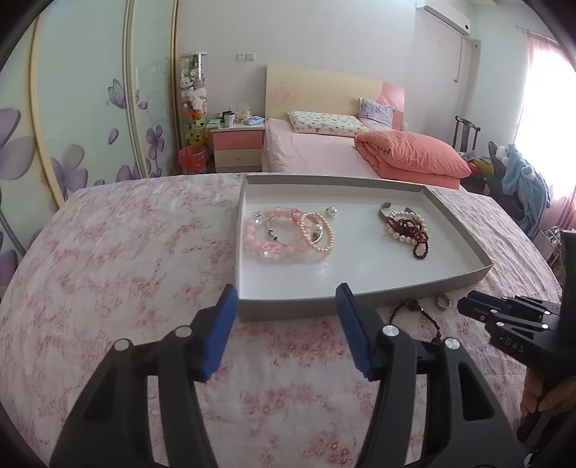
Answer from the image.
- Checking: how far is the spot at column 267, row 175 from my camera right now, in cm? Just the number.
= 31.5
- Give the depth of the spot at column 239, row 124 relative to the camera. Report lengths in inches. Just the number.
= 67.7
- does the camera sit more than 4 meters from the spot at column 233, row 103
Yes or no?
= no
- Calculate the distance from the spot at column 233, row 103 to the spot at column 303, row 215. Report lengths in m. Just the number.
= 2.045
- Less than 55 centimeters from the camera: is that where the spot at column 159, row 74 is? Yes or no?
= no
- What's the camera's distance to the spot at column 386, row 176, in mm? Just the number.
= 1157
